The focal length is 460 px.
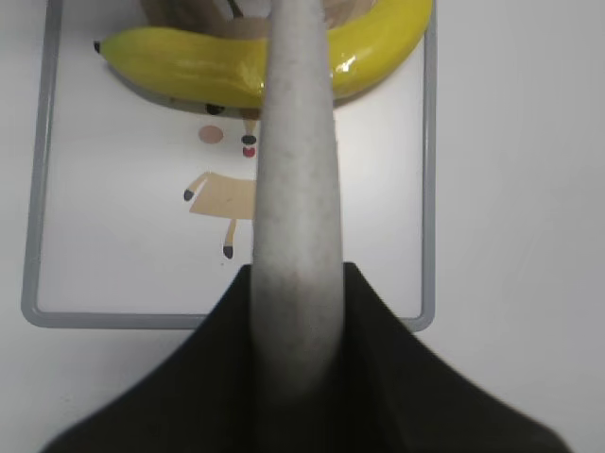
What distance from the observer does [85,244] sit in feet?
0.84

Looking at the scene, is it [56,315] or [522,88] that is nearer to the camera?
[56,315]

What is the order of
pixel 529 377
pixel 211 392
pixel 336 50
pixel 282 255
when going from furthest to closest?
pixel 529 377 > pixel 336 50 > pixel 282 255 > pixel 211 392

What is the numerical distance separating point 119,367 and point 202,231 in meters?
0.09

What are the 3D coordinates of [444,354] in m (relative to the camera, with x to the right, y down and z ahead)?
(0.081, 0.084, 0.268)

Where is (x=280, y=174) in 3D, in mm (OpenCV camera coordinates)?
(-5, -7, 96)

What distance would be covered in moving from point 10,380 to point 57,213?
9.3 centimetres

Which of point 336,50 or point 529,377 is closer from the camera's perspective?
point 336,50

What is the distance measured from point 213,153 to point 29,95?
4.26 inches

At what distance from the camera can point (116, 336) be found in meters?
0.26

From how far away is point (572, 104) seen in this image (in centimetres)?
28.4

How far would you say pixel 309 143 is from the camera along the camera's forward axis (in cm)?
9.8

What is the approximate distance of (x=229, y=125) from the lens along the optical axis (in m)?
0.27

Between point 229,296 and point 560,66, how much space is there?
27.3cm

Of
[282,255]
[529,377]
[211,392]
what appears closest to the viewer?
[211,392]

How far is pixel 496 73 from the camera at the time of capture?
0.929 feet

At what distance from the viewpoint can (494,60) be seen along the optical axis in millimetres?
284

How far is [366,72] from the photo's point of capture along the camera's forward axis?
9.82 inches

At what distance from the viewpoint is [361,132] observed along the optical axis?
0.27 metres

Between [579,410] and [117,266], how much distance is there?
0.907ft

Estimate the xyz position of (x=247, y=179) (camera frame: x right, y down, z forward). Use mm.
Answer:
(-33, -17, 265)

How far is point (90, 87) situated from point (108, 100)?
13 mm

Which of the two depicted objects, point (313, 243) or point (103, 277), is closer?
point (313, 243)
